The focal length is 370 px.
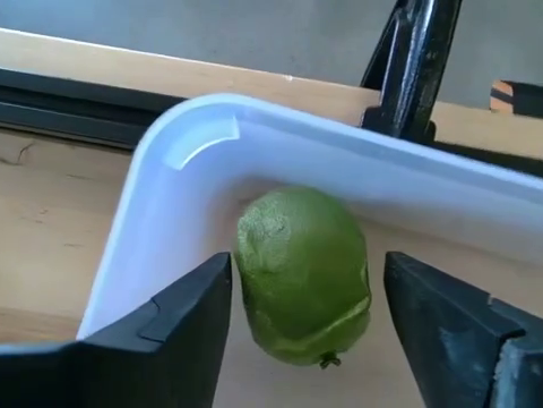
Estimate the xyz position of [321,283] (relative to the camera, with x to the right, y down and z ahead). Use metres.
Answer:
(0.014, 0.021, 0.098)

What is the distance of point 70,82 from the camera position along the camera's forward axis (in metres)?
0.137

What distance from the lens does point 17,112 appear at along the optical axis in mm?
140

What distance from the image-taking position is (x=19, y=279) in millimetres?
143

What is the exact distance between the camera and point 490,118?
0.139 m

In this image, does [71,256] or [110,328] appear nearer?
[110,328]

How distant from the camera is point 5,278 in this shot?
5.66 inches

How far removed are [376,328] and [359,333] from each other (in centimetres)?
3.2

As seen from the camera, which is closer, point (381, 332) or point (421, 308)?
point (421, 308)

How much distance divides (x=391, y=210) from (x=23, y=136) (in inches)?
5.86

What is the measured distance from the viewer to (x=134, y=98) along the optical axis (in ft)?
0.447

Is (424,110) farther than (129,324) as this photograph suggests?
Yes

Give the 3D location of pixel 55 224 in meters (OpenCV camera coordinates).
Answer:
(-0.085, 0.008, 0.146)

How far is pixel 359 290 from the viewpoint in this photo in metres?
0.101

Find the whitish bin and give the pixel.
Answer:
[184, 170]

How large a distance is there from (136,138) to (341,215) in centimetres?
8.2

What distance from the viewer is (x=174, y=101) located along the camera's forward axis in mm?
136
